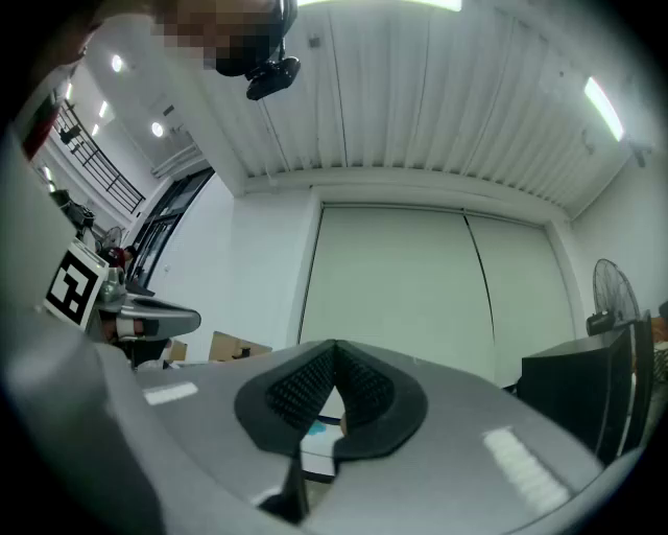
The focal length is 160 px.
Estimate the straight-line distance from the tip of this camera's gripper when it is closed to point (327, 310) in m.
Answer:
1.264

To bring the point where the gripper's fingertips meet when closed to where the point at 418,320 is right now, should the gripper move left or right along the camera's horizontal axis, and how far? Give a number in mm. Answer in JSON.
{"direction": "right", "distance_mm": 697}

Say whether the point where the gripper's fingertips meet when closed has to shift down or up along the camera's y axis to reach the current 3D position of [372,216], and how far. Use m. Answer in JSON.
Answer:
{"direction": "up", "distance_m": 0.564}

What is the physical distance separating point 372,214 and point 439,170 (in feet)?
3.331

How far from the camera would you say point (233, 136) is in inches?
52.67

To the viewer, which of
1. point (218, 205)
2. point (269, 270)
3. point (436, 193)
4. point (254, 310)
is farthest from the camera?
point (218, 205)

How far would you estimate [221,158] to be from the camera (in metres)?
1.437

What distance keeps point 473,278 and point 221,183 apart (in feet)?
12.346

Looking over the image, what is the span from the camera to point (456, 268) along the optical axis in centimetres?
130.2

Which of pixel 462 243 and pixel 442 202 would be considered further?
pixel 442 202

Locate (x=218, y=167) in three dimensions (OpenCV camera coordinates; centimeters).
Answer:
(-141.1, -116.0, 148.3)

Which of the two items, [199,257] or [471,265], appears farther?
[199,257]

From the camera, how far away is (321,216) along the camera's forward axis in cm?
177.0

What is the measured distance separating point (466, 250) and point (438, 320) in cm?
81.7

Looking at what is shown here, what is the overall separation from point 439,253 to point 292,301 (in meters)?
1.440

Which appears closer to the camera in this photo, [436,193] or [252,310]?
[252,310]

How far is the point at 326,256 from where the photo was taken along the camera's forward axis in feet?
5.056

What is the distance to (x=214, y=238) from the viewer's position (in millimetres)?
1627

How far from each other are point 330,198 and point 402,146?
38.94 inches

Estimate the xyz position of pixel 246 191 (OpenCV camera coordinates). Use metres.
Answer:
(-1.207, -0.980, 1.893)

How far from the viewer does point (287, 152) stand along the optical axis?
5.104 feet

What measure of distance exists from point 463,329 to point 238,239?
235.9 cm

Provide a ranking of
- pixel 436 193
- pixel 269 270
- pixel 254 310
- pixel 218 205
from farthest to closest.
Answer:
pixel 218 205 → pixel 436 193 → pixel 269 270 → pixel 254 310

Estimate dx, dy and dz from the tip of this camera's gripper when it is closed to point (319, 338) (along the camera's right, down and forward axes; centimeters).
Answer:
(-11.5, 56.9, 112.0)

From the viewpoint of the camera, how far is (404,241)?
58.86 inches

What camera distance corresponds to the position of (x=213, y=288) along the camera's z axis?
1326mm

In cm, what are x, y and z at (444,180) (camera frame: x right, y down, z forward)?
(125.2, -94.6, 146.3)
